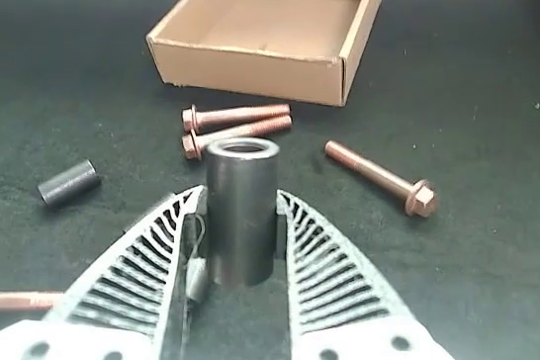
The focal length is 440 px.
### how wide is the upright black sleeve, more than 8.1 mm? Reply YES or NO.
YES

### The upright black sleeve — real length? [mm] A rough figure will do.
41 mm

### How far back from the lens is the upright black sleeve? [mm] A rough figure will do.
119 mm

